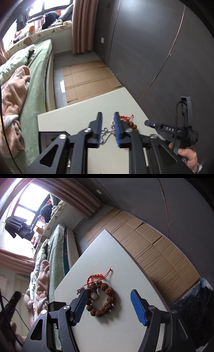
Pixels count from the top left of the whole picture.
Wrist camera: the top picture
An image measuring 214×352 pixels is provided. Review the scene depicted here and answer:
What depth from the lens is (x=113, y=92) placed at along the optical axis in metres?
0.379

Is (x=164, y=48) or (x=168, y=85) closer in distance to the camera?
(x=164, y=48)

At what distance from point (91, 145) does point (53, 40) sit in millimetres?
1671

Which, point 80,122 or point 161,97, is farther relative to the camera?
point 161,97

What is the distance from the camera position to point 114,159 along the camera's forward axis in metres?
0.208

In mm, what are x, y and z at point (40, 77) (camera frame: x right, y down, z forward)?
(-451, -103, 410)

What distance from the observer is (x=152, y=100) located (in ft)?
2.159

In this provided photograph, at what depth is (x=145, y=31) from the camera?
0.481 metres

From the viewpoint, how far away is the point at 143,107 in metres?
0.793

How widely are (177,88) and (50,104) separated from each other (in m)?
0.920

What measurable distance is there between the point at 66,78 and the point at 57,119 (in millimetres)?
865

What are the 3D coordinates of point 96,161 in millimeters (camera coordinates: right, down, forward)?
(-35, 220, 197)

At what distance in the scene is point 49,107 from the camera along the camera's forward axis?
0.453m

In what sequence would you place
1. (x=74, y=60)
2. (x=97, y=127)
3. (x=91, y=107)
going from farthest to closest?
(x=74, y=60) > (x=91, y=107) > (x=97, y=127)

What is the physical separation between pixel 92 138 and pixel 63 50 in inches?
68.37

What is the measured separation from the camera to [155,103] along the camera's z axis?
63.6 cm

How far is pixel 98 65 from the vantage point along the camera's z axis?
1.263 metres

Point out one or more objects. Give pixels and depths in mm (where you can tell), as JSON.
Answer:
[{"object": "tabletop", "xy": [80, 107], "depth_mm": 313}, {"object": "black jewelry box", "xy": [45, 139], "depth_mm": 190}, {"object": "red string", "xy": [127, 117]}, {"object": "silver ball chain", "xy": [106, 135]}]
